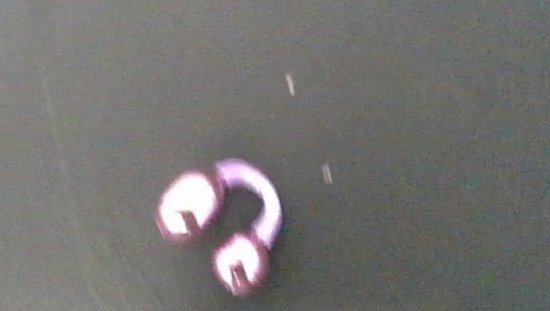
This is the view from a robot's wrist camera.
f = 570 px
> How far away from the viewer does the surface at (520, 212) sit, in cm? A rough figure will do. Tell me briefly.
The camera is 13 cm from the surface at (520, 212).
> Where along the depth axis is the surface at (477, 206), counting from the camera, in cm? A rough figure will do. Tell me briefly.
Estimated at 13 cm.
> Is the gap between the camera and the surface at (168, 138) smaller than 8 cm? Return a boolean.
false
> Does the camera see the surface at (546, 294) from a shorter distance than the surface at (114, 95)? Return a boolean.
true
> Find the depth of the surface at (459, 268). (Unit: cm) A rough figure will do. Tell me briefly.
Close to 13 cm.
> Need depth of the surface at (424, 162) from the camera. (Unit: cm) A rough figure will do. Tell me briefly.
Looks like 13 cm.
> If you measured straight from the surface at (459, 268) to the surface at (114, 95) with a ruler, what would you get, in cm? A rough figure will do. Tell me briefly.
It comes to 9 cm.
